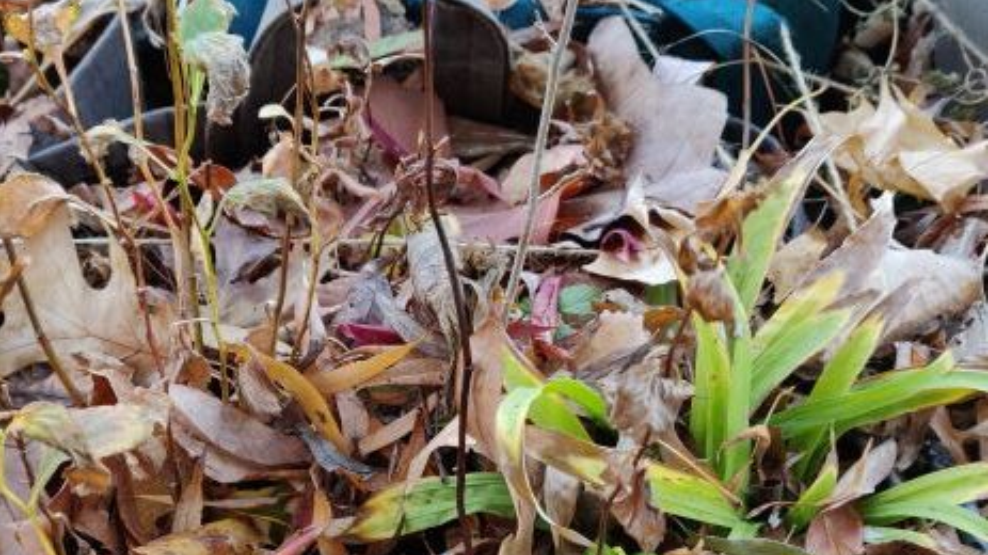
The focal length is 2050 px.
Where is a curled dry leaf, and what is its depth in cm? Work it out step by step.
Location: (62, 289)
Edge pixels: (3, 182), (135, 372)
Apparent size = √((135 − 3)² + (372 − 182)²) = 231 px
Real size ≈ 9.5 cm
Distance = focal length × real size ÷ apparent size = 2050 × 9.5 ÷ 231 = 84.3 cm
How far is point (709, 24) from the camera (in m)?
1.030
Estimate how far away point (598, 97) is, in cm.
96.1
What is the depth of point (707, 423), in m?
0.773
